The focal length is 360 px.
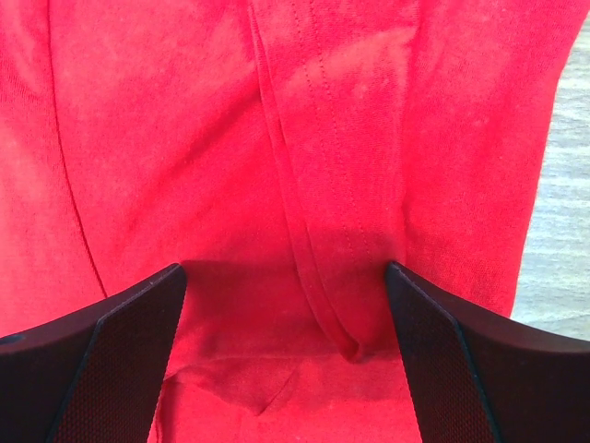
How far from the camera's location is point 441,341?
9.3 centimetres

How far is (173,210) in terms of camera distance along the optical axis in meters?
0.15

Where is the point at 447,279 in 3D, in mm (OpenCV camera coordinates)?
(62, 23, 148)

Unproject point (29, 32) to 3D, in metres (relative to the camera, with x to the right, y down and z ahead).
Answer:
(-0.106, -0.076, 0.142)

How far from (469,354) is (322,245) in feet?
0.25

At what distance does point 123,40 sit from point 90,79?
2.1cm

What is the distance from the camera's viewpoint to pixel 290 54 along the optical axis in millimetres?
137

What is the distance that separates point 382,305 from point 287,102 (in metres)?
0.09

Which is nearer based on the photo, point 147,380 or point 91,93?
point 147,380

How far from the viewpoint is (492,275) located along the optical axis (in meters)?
0.15

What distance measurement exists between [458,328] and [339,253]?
67 mm

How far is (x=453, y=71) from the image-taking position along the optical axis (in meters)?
0.14

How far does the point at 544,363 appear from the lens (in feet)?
0.18

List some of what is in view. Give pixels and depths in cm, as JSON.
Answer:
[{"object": "cloth", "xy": [184, 138], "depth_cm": 14.4}]

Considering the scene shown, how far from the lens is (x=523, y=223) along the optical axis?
0.474 feet

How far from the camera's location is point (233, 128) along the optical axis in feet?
0.47

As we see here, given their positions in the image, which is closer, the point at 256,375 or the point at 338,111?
the point at 338,111

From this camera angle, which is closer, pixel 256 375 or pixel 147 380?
pixel 147 380
